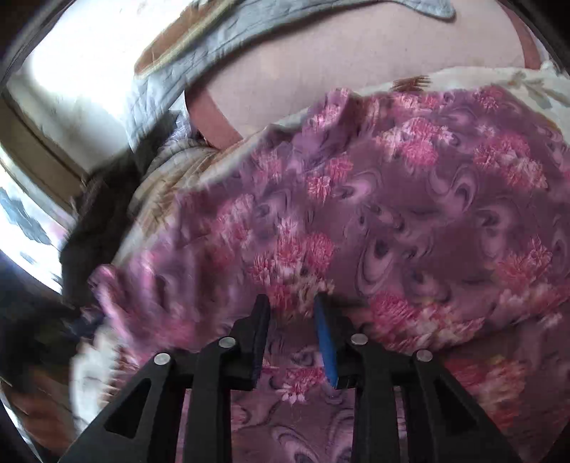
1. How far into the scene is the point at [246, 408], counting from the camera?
The point at [246, 408] sits 94 mm from the camera.
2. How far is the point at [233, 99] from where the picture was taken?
Judging by eye, the point at [233, 99] is 310 mm from the camera.
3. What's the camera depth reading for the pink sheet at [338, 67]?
In this image, the depth of the pink sheet at [338, 67] is roughly 245 mm.
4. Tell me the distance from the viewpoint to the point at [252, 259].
The picture puts the point at [252, 259] at a depth of 156 mm.
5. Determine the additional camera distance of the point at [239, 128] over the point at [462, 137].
Taking the point at [462, 137] as the reference, the point at [239, 128] is farther away by 247 mm.
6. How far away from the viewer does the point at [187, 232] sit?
Along the camera's viewing axis, the point at [187, 232] is 202 mm out.
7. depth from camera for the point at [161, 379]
The depth of the point at [161, 379] is 53 mm.
